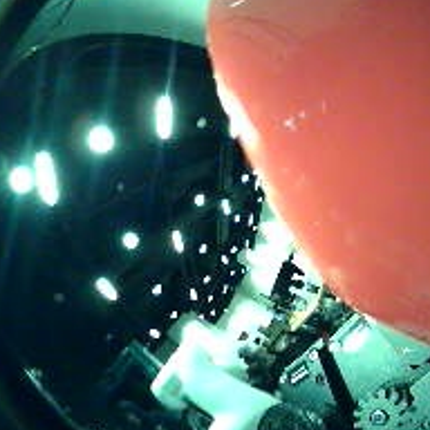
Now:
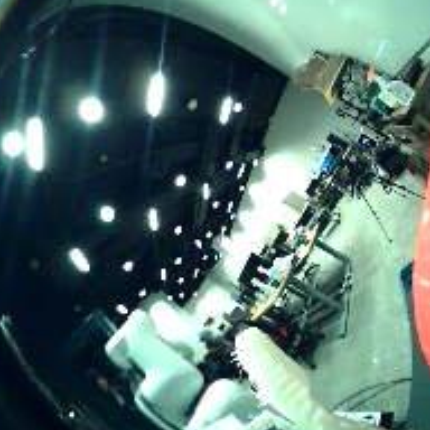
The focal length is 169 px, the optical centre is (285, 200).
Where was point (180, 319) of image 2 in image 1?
[214, 336]
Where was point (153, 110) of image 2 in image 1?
[163, 133]
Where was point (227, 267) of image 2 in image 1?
[255, 280]
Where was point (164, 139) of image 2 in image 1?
[179, 160]
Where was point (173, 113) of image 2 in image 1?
[184, 132]
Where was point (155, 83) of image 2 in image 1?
[163, 106]
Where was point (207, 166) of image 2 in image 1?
[224, 182]
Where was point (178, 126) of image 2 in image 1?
[190, 145]
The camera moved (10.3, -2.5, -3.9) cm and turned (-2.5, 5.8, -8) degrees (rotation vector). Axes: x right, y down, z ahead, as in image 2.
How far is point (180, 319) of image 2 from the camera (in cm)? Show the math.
In image 1: (214, 336)
Lens distortion: too large to triangulate
Estimated depth ~ 425.6 cm
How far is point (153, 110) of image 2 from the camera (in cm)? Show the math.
In image 1: (163, 133)
Lens distortion: too large to triangulate
Estimated depth ~ 197.3 cm
